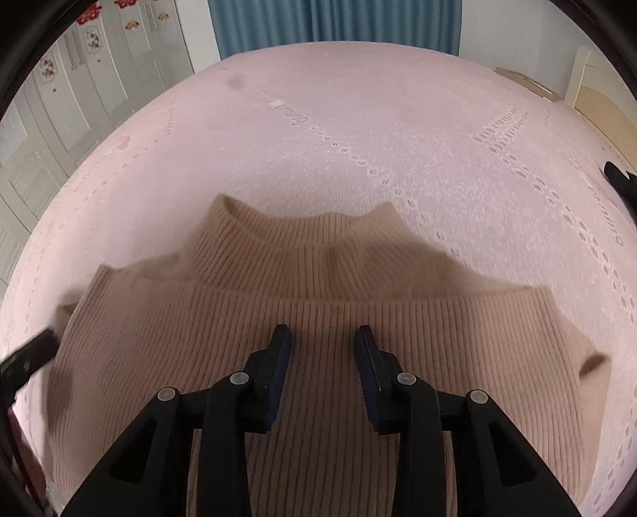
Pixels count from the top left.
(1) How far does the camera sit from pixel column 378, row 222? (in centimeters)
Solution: ~14.8 cm
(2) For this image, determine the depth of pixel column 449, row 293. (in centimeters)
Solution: ~12.1 cm
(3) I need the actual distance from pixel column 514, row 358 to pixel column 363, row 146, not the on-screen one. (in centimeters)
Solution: ~20.3 cm
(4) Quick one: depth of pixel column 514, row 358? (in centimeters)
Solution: ~9.7 cm
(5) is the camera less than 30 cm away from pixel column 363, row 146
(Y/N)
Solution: Y
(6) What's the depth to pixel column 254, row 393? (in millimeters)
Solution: ~70 mm
